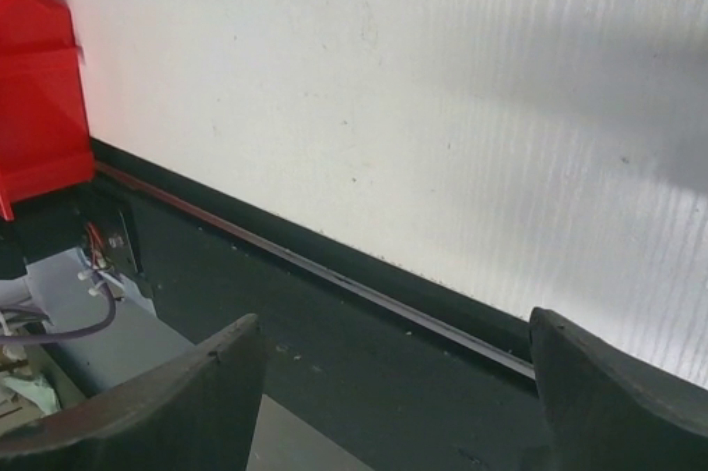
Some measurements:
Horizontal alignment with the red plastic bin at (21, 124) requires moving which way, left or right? Left, I think.
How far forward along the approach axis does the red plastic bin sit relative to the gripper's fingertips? Approximately 0.251 metres.
